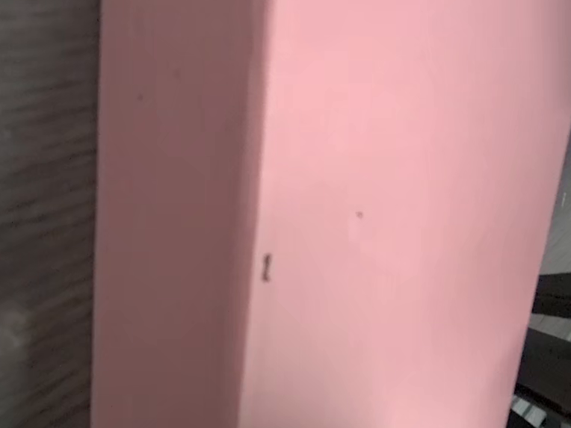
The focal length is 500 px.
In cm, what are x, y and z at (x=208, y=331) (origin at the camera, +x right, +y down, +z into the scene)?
(-1.1, 1.5, 6.8)

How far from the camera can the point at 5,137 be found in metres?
0.073

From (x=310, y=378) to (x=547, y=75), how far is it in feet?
0.275

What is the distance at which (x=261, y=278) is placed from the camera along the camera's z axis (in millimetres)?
66

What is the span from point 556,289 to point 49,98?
147 millimetres

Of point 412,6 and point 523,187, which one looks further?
point 523,187

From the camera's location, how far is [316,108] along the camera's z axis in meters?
0.068

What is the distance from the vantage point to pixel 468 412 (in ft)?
0.391

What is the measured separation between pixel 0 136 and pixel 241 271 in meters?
0.041

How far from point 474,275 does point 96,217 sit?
7.7 centimetres

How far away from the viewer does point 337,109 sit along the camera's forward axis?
0.071 metres

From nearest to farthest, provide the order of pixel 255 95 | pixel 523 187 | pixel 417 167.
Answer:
pixel 255 95 < pixel 417 167 < pixel 523 187

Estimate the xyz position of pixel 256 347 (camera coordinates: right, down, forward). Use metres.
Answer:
(-0.004, 0.017, 0.067)

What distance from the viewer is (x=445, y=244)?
9.8cm

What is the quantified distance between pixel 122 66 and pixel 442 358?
0.267 feet

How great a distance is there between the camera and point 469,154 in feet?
0.325

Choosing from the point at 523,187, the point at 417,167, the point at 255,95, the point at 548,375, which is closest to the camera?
the point at 255,95

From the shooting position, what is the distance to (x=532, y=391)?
0.143 metres

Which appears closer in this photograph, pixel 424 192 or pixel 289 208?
pixel 289 208

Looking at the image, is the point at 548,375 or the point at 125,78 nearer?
the point at 125,78

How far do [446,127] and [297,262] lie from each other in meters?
0.039

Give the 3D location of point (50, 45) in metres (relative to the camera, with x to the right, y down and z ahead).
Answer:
(-0.036, -0.024, 0.076)

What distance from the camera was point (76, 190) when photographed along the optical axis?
82mm
